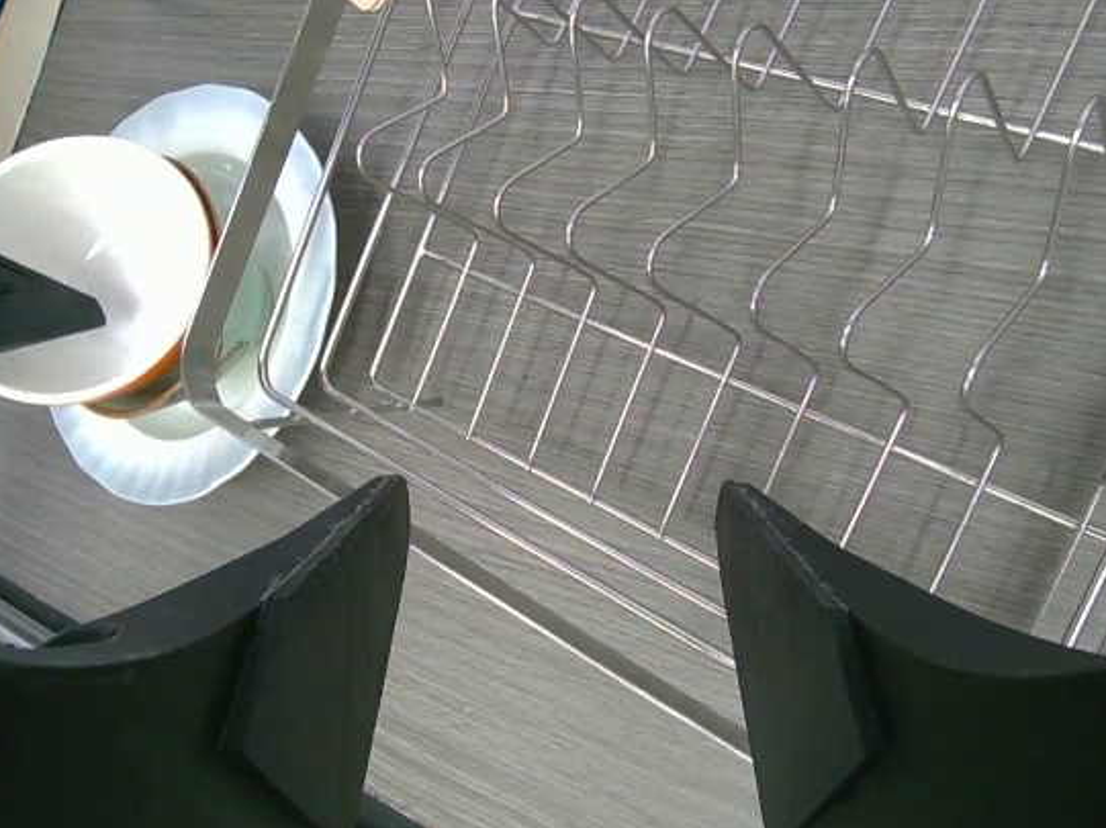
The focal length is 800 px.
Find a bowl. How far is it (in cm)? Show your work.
Pixel: (101, 213)
Endpoints: (70, 137), (99, 399)
Size in the image = √((99 - 70)² + (399 - 137)²) = 264 px
Actual size ≈ 11.4 cm
Distance from the camera = focal length · actual size / size in the image = 800 · 11.4 / 264 = 34.5 cm
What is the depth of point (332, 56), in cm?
41.2
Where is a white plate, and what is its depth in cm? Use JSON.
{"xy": [168, 456], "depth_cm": 38.6}
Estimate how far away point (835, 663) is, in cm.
8.1
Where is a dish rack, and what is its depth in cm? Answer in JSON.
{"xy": [818, 211], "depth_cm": 30.2}
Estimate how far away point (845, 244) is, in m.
0.296
